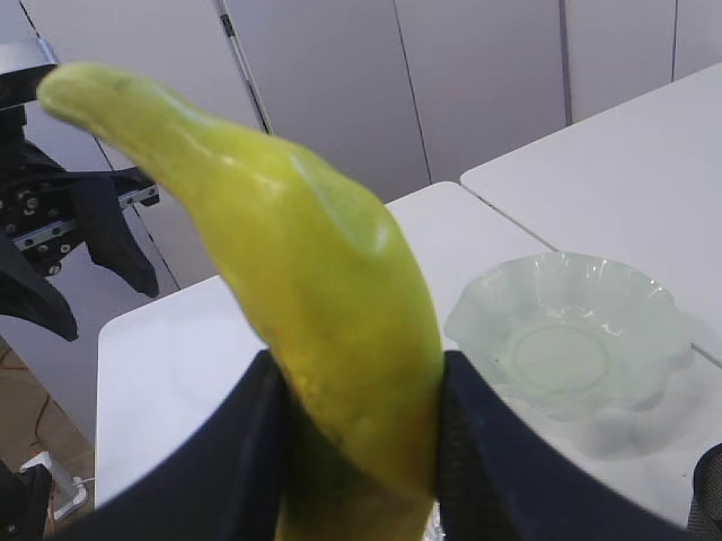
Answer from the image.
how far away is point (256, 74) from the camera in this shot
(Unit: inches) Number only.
51.3

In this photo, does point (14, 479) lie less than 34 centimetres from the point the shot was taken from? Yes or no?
No.

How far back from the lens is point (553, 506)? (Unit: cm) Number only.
6.6

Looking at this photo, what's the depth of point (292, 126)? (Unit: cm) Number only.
139.4

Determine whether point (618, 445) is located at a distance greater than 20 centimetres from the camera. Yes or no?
Yes.

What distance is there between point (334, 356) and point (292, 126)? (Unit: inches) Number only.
53.2

